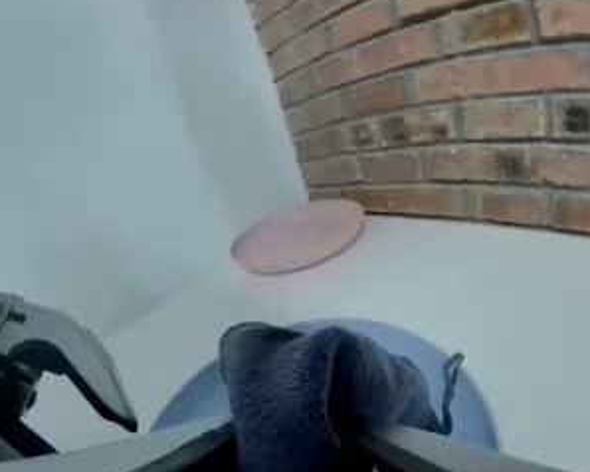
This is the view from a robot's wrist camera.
The distance from the camera to the point at (157,338) comes out to 0.394 m.
The point at (272,399) appears at a camera distance of 0.078 m.
The scene depth at the point at (38,151) is 0.437 m.
The camera is separated from the point at (313,455) by 0.069 m.
The camera sees the point at (50,294) at a depth of 0.446 m.
The estimated depth of the point at (274,465) from the camera is 0.067 m.
The camera sees the point at (82,157) at a depth of 0.468 m.
